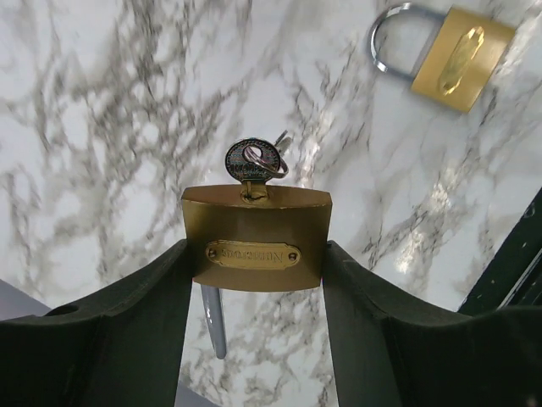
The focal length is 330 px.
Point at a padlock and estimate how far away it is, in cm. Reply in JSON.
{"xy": [471, 42], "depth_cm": 24.9}
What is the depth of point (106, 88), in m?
0.358
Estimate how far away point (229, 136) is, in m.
0.334
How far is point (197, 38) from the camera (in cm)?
31.9
